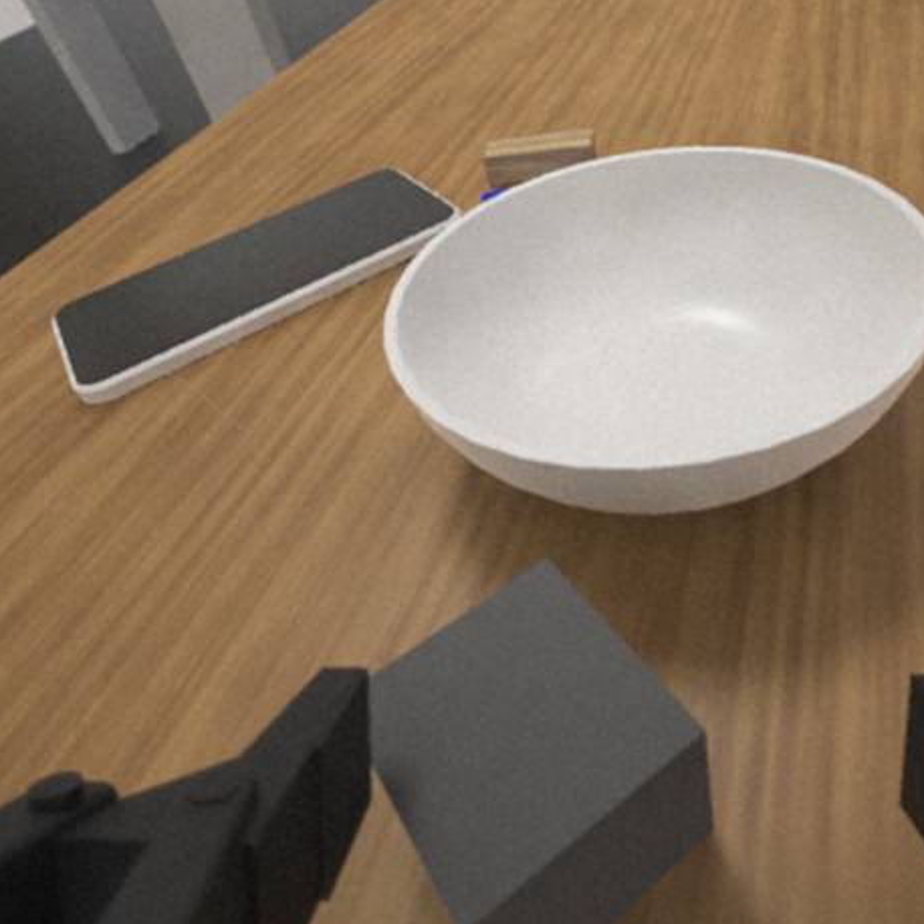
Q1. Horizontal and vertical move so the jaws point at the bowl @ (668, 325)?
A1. Translate 0.02 meters right and 0.06 meters up.

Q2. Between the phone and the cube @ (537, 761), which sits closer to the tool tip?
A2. The cube.

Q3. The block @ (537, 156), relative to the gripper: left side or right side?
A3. Left for the block @ (537, 156).

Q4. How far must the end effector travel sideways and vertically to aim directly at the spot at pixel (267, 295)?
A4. The offset is 0.12 meters left and 0.07 meters up.

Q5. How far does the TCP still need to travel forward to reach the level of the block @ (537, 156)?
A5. 0.24 meters or so.

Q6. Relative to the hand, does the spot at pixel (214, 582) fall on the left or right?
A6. Left, judging by the image.

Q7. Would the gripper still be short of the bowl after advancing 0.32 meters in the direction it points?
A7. No

